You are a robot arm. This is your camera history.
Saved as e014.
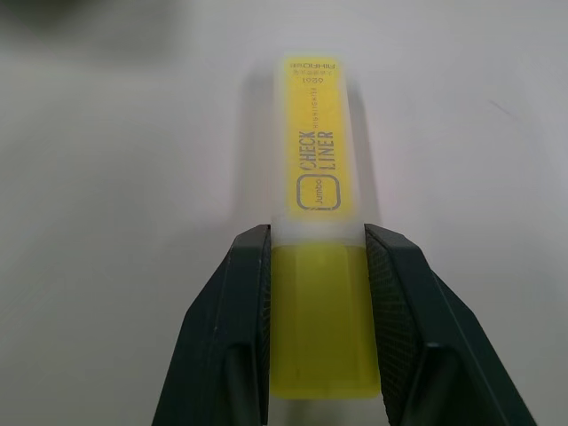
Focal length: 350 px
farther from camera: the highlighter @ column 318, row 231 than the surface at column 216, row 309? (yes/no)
yes
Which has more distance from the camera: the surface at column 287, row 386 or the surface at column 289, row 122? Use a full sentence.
From the camera's viewpoint, the farther of the surface at column 289, row 122 and the surface at column 287, row 386 is the surface at column 289, row 122.
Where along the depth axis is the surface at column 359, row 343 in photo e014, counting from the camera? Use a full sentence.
The photo places the surface at column 359, row 343 in photo e014 at a depth of 8cm.
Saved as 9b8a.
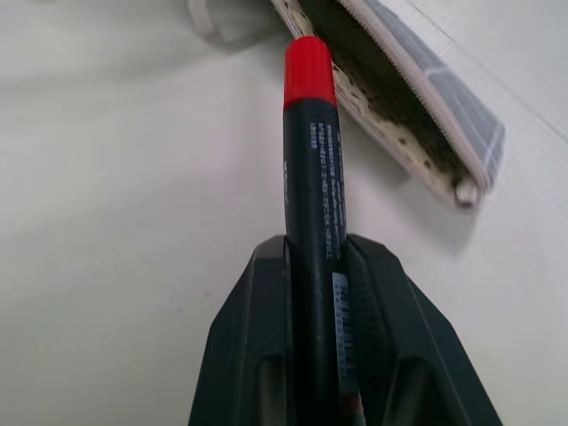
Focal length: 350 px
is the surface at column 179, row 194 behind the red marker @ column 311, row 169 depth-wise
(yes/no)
yes
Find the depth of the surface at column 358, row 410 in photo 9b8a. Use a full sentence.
In camera coordinates, the surface at column 358, row 410 in photo 9b8a has a depth of 7cm.
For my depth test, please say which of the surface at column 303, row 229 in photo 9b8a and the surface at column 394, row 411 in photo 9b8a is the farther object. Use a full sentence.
In terms of distance to the camera, between the surface at column 303, row 229 in photo 9b8a and the surface at column 394, row 411 in photo 9b8a the larger belongs to the surface at column 303, row 229 in photo 9b8a.
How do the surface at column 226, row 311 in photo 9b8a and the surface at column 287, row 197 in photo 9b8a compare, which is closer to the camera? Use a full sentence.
Comparing the surface at column 226, row 311 in photo 9b8a with the surface at column 287, row 197 in photo 9b8a, the nearer to the camera is the surface at column 226, row 311 in photo 9b8a.
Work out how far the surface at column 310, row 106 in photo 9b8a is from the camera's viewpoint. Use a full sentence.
The distance from the camera to the surface at column 310, row 106 in photo 9b8a is 10cm.
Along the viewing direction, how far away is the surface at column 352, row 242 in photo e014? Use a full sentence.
The surface at column 352, row 242 in photo e014 is at a depth of 9cm.
